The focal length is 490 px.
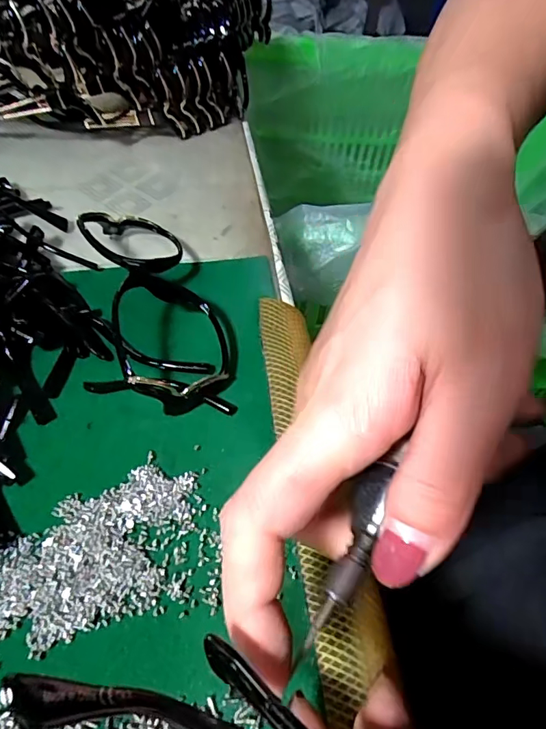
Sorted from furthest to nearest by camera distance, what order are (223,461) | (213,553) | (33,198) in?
(33,198) → (223,461) → (213,553)

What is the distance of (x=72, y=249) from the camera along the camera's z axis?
31.0 cm

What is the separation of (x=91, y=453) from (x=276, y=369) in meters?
0.097

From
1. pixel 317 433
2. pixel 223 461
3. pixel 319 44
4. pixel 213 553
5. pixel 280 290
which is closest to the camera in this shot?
pixel 317 433

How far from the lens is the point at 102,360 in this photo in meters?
0.248

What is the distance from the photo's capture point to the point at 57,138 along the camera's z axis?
1.261 ft

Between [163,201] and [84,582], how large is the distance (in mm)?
250

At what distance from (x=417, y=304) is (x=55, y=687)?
172 mm

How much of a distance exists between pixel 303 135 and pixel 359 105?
0.102 meters

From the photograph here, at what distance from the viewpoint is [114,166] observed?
0.364 metres

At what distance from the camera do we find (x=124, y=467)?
21.6cm

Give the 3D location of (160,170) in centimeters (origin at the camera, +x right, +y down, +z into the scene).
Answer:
(-8.5, -14.6, 36.6)

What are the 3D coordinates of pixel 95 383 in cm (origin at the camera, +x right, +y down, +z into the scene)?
(-8.7, 0.9, 24.0)

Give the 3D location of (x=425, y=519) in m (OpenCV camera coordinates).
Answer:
(0.041, 0.042, 0.133)

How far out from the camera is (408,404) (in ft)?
0.423

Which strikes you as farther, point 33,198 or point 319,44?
point 319,44

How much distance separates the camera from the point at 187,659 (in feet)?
0.567

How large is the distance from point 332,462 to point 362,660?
3.69 inches

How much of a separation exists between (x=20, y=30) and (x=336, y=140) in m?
0.617

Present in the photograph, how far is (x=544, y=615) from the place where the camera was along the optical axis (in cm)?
26.3

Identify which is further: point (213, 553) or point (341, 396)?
point (213, 553)

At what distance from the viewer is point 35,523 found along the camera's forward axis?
199 millimetres

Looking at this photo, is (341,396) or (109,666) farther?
(109,666)
